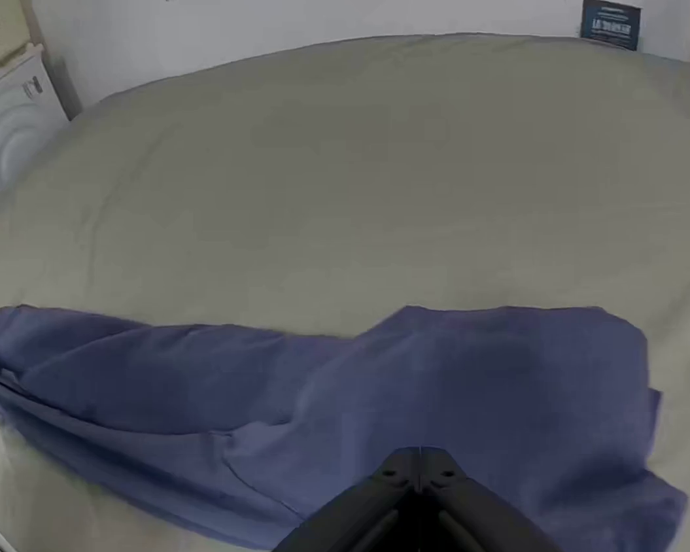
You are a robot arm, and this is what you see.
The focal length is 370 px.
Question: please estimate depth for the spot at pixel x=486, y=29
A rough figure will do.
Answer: 825 mm

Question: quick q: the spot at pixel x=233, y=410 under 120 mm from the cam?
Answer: no

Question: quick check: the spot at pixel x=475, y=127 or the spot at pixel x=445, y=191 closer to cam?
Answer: the spot at pixel x=445, y=191

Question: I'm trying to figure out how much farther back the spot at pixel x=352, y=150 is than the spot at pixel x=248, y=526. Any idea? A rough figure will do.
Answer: 251 mm

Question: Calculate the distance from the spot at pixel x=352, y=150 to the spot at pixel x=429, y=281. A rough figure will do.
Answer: 218 mm

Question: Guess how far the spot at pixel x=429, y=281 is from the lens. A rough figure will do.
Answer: 264 mm

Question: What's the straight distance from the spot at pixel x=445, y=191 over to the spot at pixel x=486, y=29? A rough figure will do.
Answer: 824 mm

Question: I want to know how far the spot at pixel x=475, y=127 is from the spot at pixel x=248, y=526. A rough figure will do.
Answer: 443 mm

